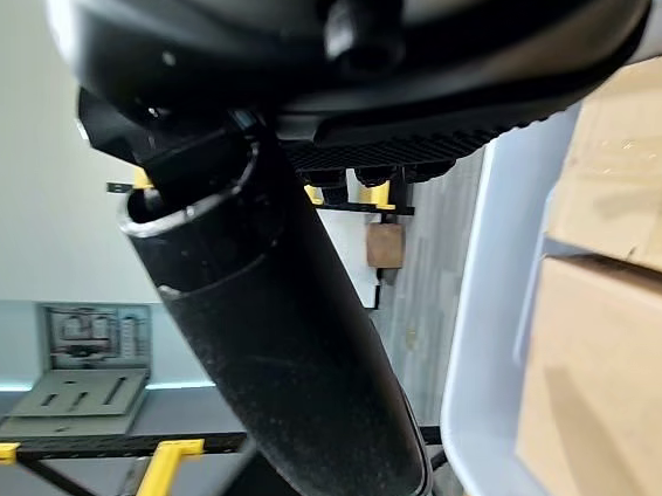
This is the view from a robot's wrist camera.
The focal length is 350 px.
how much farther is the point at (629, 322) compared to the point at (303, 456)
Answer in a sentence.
My estimate is 240 mm.
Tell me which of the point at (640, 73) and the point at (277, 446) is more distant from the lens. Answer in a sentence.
That would be the point at (640, 73).
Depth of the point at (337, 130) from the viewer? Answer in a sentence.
The camera is 68 mm from the point at (337, 130).
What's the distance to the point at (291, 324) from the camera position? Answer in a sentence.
The point at (291, 324) sits about 68 mm away.
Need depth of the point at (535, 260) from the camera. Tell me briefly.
Around 464 mm.
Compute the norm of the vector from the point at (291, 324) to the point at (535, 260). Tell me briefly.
About 484 mm, straight-line.
